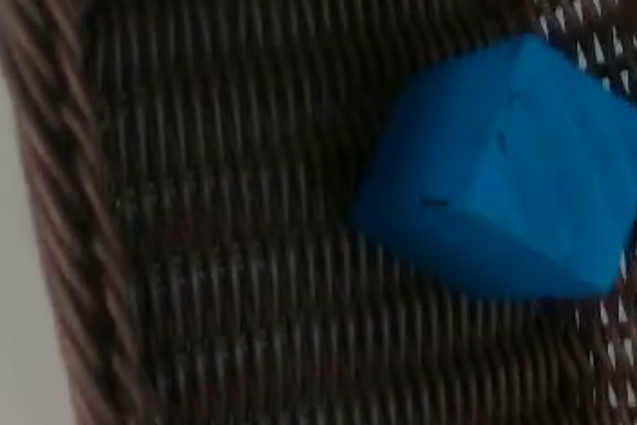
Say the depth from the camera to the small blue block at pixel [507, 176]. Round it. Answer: About 27 centimetres from the camera.
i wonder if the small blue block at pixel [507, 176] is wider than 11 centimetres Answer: no
